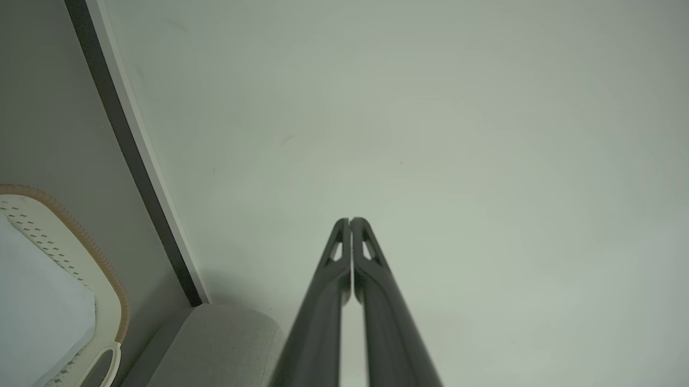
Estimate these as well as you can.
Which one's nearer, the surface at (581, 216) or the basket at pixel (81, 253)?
The basket at pixel (81, 253) is nearer the lens.
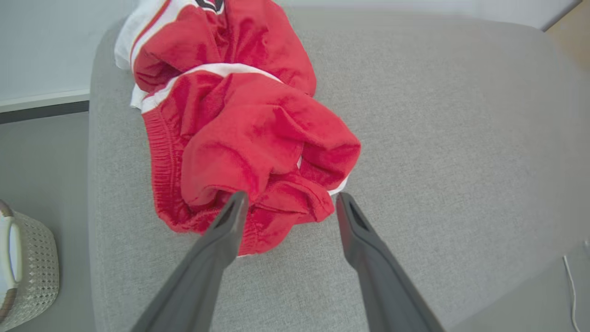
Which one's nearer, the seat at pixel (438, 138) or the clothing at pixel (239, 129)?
The clothing is nearer the lens.
